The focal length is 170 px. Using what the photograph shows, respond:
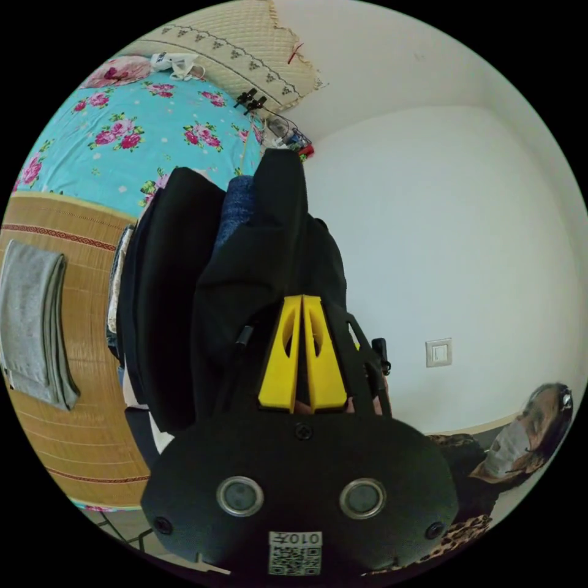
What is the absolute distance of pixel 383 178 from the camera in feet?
3.190

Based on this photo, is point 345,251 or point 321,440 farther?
point 345,251

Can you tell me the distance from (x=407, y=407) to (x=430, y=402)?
0.493ft

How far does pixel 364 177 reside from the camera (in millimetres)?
1053

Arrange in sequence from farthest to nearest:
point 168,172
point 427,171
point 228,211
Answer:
point 427,171
point 168,172
point 228,211

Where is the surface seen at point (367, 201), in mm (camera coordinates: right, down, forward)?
(509, -698, 1045)

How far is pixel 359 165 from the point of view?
3.526 feet

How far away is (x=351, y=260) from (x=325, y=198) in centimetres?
58.9

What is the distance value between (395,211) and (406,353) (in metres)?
0.899

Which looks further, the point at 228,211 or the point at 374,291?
the point at 374,291

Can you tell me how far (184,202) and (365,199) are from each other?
129.1cm

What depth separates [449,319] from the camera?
732 mm

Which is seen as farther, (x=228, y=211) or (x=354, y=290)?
(x=354, y=290)

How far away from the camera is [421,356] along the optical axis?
0.805m

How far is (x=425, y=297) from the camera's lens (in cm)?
82.4

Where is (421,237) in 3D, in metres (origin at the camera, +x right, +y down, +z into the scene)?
(0.764, -0.379, 0.846)

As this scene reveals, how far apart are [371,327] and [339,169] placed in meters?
1.281

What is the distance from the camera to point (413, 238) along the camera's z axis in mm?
874

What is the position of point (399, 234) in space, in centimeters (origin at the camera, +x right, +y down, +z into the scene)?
(65.4, -41.5, 92.6)

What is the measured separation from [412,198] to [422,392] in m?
1.227

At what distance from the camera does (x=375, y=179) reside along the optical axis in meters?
1.007

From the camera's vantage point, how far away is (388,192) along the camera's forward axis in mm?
958

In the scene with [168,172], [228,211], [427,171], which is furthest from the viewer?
[427,171]
